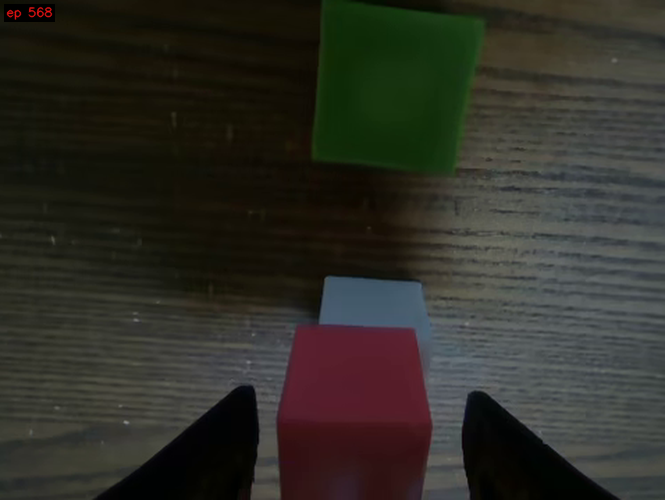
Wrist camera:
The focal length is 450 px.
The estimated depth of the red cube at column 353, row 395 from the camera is 7.8 cm.
